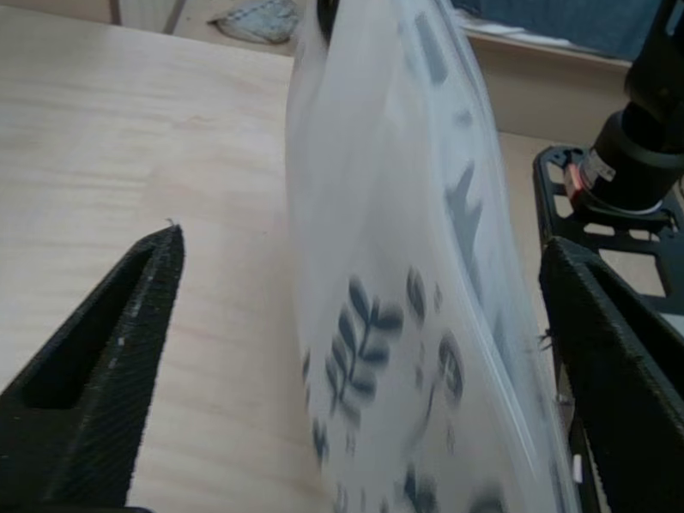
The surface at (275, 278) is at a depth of 27 cm.
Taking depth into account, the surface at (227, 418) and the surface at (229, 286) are 7 cm apart.
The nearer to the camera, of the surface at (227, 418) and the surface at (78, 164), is the surface at (227, 418).
